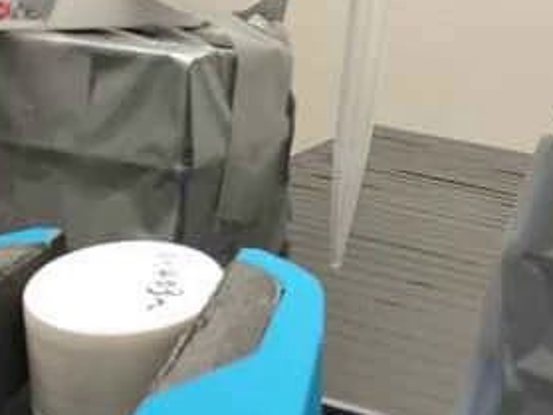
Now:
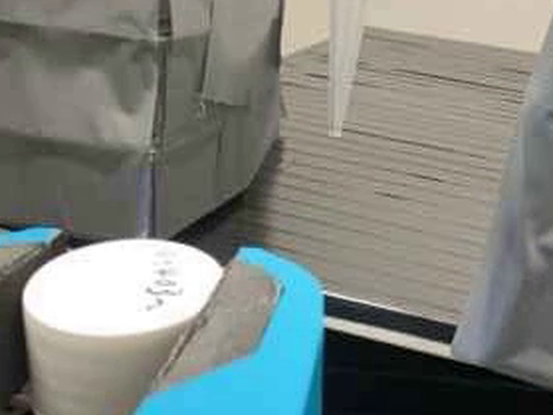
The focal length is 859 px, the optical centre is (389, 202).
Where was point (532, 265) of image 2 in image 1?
[509, 386]
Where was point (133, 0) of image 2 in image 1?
[160, 135]
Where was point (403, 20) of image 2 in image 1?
[406, 119]
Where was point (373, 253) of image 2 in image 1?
[369, 360]
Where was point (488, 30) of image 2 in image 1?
[486, 131]
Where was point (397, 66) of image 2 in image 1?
[399, 167]
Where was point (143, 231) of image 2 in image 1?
hidden
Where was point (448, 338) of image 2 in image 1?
out of view
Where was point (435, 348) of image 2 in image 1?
out of view
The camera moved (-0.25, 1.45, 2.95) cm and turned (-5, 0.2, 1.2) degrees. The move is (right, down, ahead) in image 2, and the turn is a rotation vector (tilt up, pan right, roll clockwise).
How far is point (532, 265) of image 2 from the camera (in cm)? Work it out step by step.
Match in image 1: (509, 386)
Lens distortion: small
With the camera's turn undone = (509, 386) rotated by (5, -0.2, -1.2) degrees = (507, 306)
Shift in y = 306 − 265 = 41 px
Pixels from centre = 306 − 202 = 104 px
Depth = (focal length × move down − pixels from centre × move ahead) / shift = (859 × 1.45 − 104 × 2.95) / 41 = (1245.55 − 306.8) / 41 = 938.75 / 41 = 22.9 cm
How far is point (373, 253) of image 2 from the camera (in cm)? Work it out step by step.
Match in image 1: (369, 360)
Lens distortion: small
With the camera's turn undone = (369, 360) rotated by (5, -0.2, -1.2) degrees = (369, 284)
Shift in y = 284 − 253 = 31 px
Pixels from centre = 284 − 202 = 82 px
Depth = (focal length × move down − pixels from centre × move ahead) / shift = (859 × 1.45 − 82 × 2.95) / 31 = (1245.55 − 241.9) / 31 = 1003.65 / 31 = 32.4 cm
